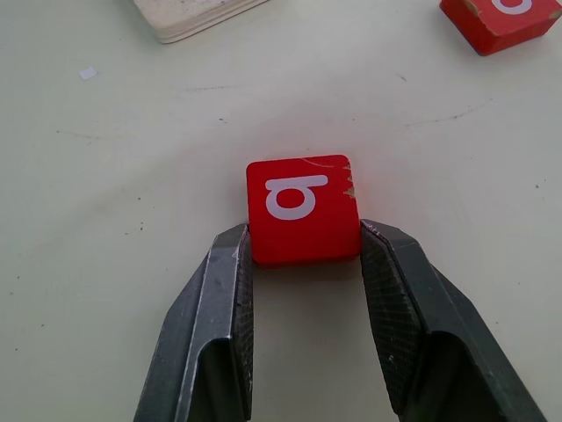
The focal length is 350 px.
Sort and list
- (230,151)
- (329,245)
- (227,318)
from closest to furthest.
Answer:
(227,318)
(329,245)
(230,151)

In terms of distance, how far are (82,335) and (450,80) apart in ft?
0.482

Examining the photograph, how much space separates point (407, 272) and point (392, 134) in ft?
0.209

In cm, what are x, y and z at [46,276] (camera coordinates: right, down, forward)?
(-7.1, 2.1, 10.7)

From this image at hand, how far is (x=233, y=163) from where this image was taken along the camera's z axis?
0.384 feet

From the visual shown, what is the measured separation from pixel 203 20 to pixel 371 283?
0.372 ft

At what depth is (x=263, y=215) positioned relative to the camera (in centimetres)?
9.6

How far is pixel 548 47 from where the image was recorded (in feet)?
0.412

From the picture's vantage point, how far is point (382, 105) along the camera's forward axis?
0.122 metres

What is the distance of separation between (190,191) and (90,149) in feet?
0.132

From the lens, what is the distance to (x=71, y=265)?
0.108 metres

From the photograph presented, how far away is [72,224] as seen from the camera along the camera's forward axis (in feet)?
0.367

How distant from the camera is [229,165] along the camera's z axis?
117mm

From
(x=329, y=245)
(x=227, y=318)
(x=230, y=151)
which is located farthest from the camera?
(x=230, y=151)

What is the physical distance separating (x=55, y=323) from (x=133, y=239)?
0.032m

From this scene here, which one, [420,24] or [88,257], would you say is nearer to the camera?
[88,257]

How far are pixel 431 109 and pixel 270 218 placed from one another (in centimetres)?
7.1

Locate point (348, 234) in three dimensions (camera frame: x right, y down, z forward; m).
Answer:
(0.019, 0.006, 0.093)

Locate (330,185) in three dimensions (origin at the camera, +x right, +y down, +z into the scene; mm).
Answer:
(15, -7, 98)

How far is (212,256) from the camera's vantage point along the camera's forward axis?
0.250 feet

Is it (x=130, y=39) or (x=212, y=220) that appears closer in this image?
(x=212, y=220)

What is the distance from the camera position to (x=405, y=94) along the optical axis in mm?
122
